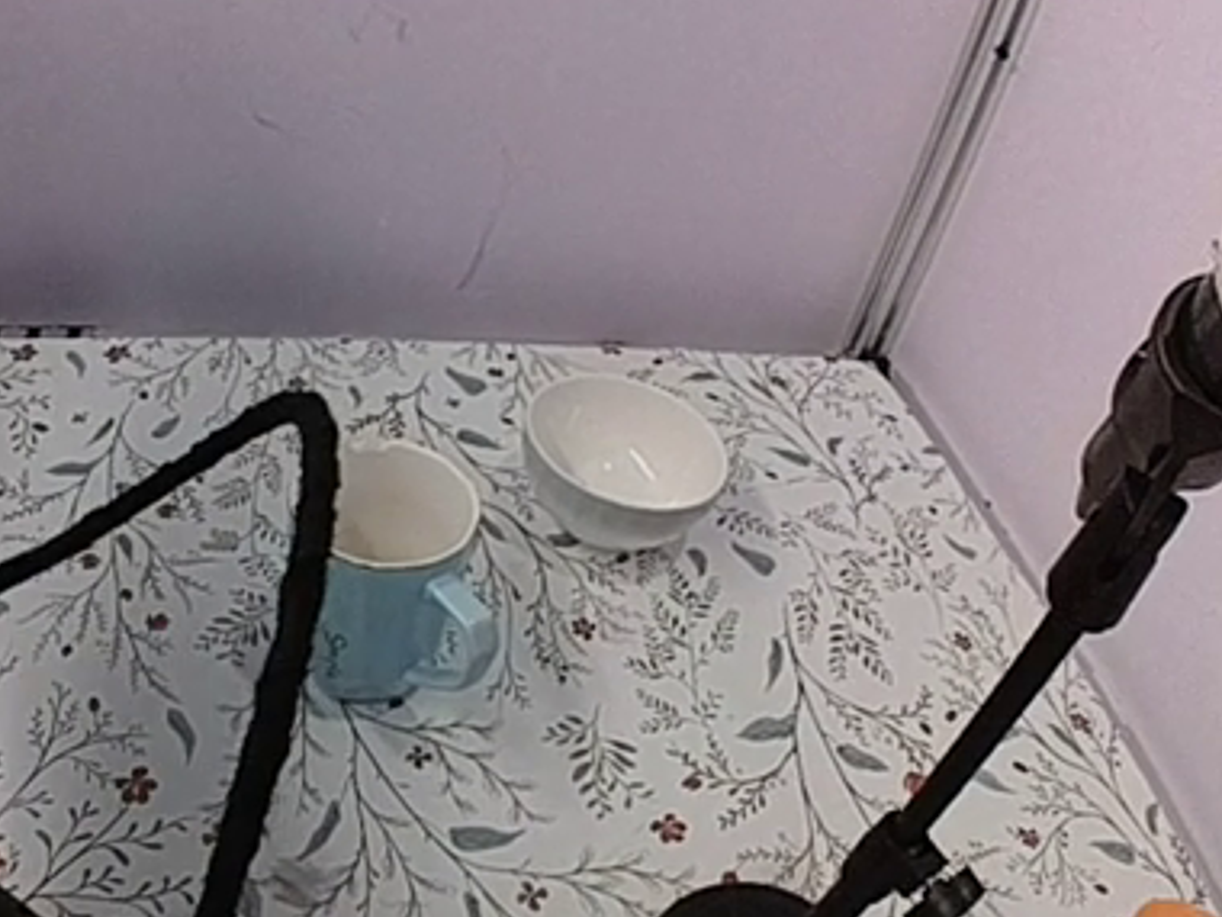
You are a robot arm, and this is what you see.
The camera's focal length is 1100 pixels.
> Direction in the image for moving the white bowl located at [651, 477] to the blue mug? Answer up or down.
down
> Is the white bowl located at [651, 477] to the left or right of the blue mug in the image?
right
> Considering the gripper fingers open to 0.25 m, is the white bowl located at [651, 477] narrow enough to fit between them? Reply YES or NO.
YES
